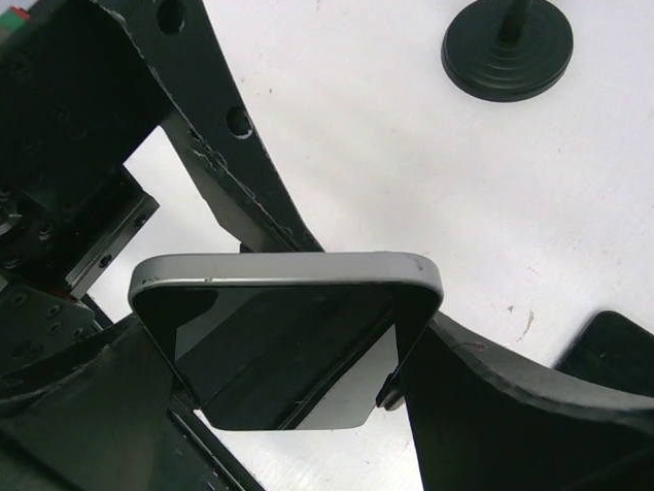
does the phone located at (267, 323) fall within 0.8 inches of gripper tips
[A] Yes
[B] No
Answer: B
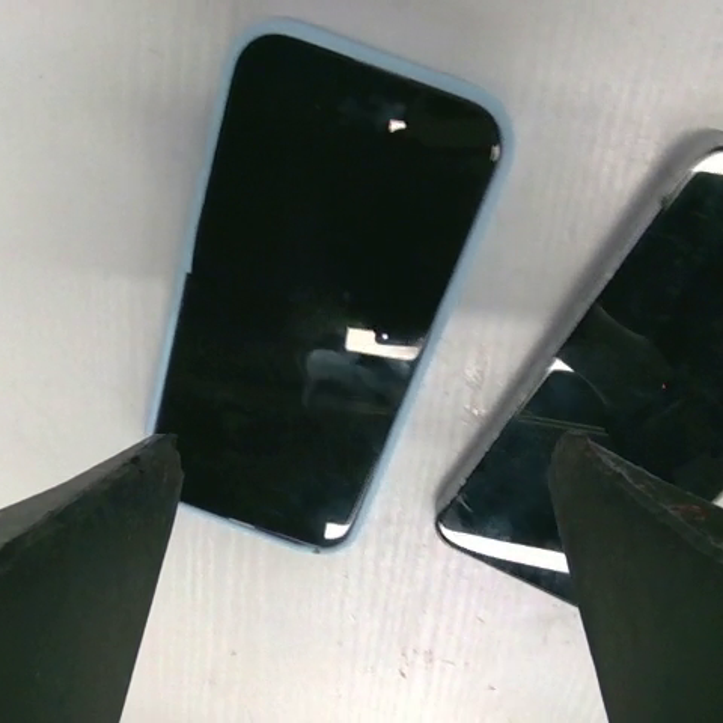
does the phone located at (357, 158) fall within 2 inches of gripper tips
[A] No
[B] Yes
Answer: A
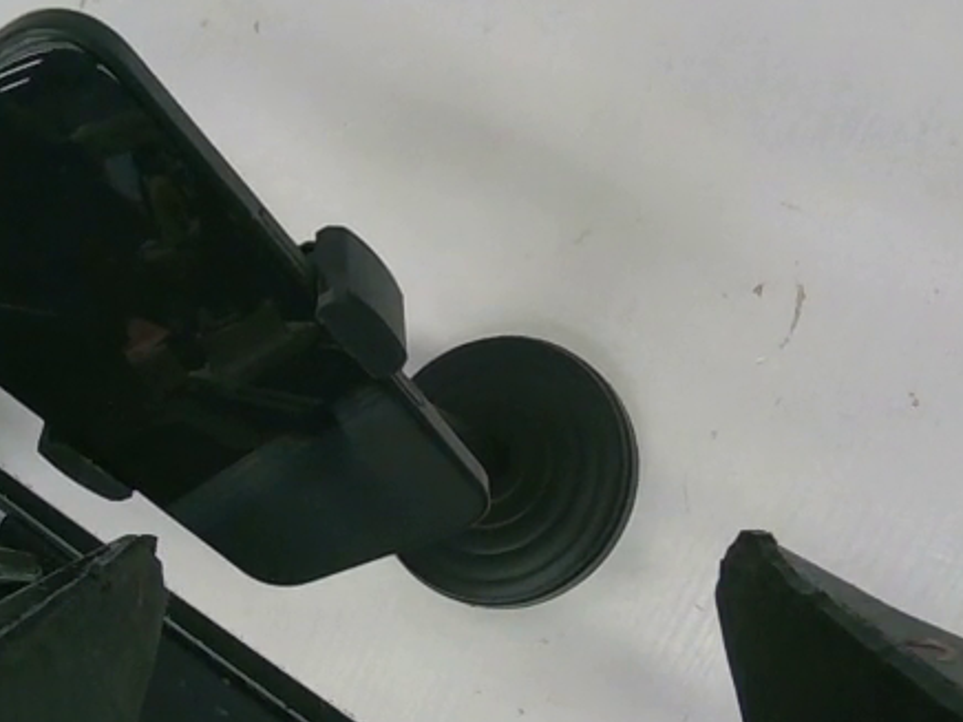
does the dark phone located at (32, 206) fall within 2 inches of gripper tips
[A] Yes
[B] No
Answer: B
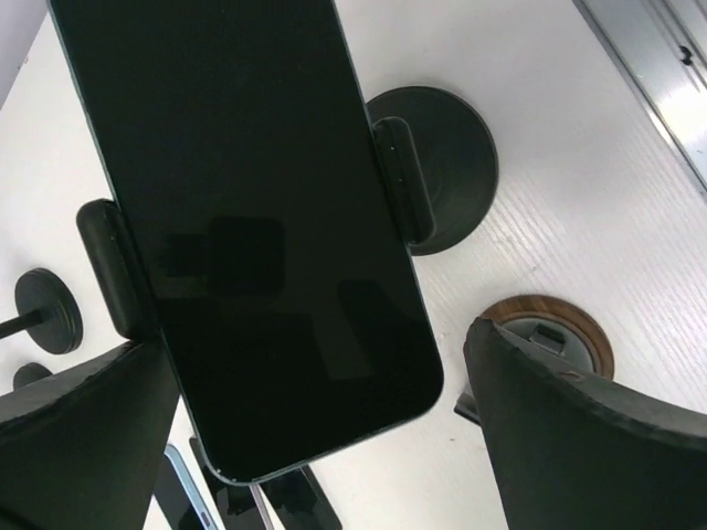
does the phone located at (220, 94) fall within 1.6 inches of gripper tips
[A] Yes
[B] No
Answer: B
